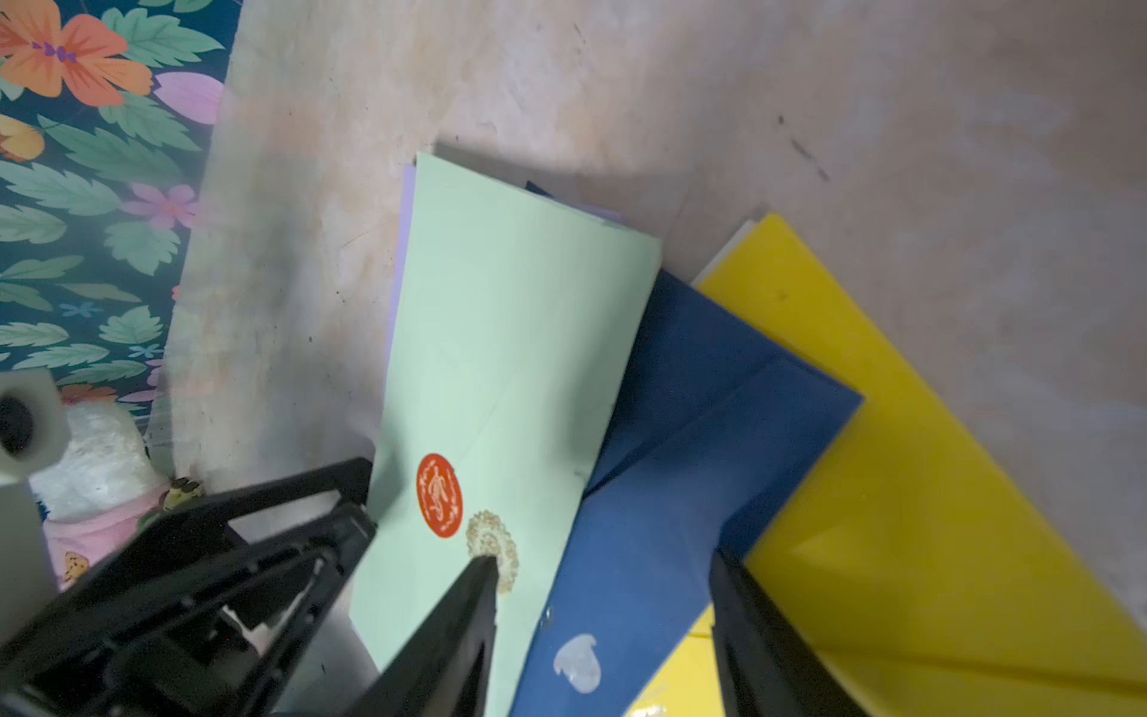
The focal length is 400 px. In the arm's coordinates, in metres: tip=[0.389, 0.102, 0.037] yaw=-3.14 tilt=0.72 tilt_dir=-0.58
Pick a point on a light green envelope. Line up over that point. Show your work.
Light green envelope: at (527, 279)
Where the gripper would land: (622, 551)
Error right in the picture ≈ -0.030 m
Error up in the picture ≈ 0.067 m
Picture right, in the arm's axes = (cos(yaw), sin(yaw)) = (cos(-3.14), sin(-3.14)) = (-1.000, -0.002)
Picture up, in the arm's axes = (-sin(yaw), cos(yaw)) = (0.002, -1.000)
Move = error right * picture right + error up * picture up = -0.030 * (-1.000, -0.002) + 0.067 * (0.002, -1.000) = (0.030, -0.067) m
New position = tip + move = (0.389, 0.102) + (0.030, -0.067) = (0.419, 0.035) m
Length of the move = sqrt(0.030^2 + (-0.067)^2) = 0.073 m
Lined up before the move (within 0.02 m)? 0.073 >= 0.02, so no
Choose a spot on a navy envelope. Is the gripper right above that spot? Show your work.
Navy envelope: at (730, 416)
Where the gripper would land: (622, 551)
Error right in the picture ≈ 0.025 m
Error up in the picture ≈ 0.037 m
Picture right, in the arm's axes = (cos(yaw), sin(yaw)) = (cos(-3.14), sin(-3.14)) = (-1.000, -0.002)
Picture up, in the arm's axes = (-sin(yaw), cos(yaw)) = (0.002, -1.000)
Move = error right * picture right + error up * picture up = 0.025 * (-1.000, -0.002) + 0.037 * (0.002, -1.000) = (-0.025, -0.037) m
New position = tip + move = (0.389, 0.102) + (-0.025, -0.037) = (0.364, 0.065) m
Length of the move = sqrt((-0.025)^2 + (-0.037)^2) = 0.045 m
Lined up (within 0.02 m)? 0.045 >= 0.02, so no
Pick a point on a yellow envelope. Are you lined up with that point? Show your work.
Yellow envelope: at (950, 608)
Where the gripper would land: (622, 551)
Error right in the picture ≈ 0.066 m
Error up in the picture ≈ 0.006 m (measured in the arm's xy plane; from this camera angle, the point appears below the landing spot)
Picture right, in the arm's axes = (cos(yaw), sin(yaw)) = (cos(-3.14), sin(-3.14)) = (-1.000, -0.002)
Picture up, in the arm's axes = (-sin(yaw), cos(yaw)) = (0.002, -1.000)
Move = error right * picture right + error up * picture up = 0.066 * (-1.000, -0.002) + 0.006 * (0.002, -1.000) = (-0.066, -0.006) m
New position = tip + move = (0.389, 0.102) + (-0.066, -0.006) = (0.323, 0.096) m
Length of the move = sqrt((-0.066)^2 + (-0.006)^2) = 0.066 m
Lined up (within 0.02 m)? 0.066 >= 0.02, so no
